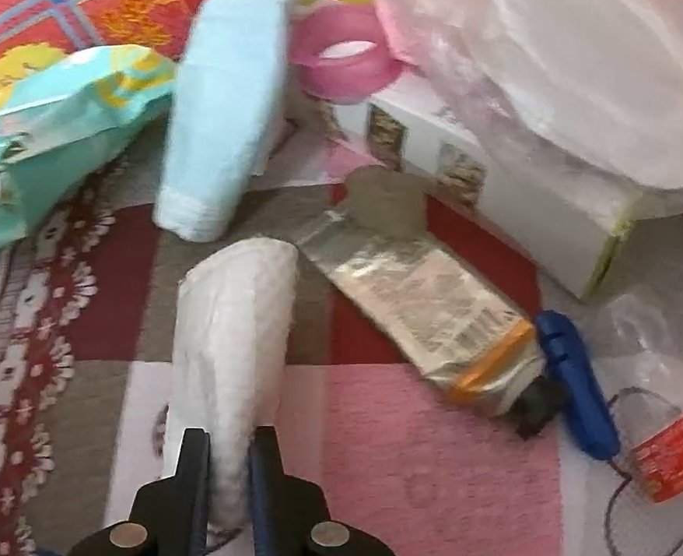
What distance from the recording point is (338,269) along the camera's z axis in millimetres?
175

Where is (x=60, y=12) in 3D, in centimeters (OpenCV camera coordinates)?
(-16.8, -17.9, 23.6)

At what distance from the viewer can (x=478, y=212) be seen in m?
0.167

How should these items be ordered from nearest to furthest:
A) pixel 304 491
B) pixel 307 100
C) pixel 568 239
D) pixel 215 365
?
pixel 304 491, pixel 215 365, pixel 568 239, pixel 307 100

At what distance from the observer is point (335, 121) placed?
198 mm

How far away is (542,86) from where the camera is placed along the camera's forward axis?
4.75 inches

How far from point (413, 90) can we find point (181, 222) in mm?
102

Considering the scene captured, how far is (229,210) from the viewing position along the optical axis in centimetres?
18.1

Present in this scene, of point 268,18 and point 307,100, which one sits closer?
point 268,18

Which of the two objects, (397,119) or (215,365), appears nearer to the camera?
(215,365)

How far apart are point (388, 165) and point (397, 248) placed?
41mm

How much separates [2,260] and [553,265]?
0.869ft

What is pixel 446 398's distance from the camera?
0.478 ft

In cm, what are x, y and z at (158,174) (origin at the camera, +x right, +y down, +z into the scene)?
(-8.9, -5.3, 22.4)

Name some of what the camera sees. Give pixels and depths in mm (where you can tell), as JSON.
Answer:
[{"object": "pink plastic bag", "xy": [566, 22], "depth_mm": 122}, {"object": "clear bottle", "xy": [676, 442]}, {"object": "squeezed tube", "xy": [433, 309], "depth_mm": 156}, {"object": "blue clip", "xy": [579, 381], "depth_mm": 132}, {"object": "white carton", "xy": [488, 178], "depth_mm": 151}, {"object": "pink tape roll", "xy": [345, 56], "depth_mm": 169}]

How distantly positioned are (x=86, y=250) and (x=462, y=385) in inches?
6.99

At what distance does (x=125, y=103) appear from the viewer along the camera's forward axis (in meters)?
0.205

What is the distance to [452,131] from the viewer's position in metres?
0.152
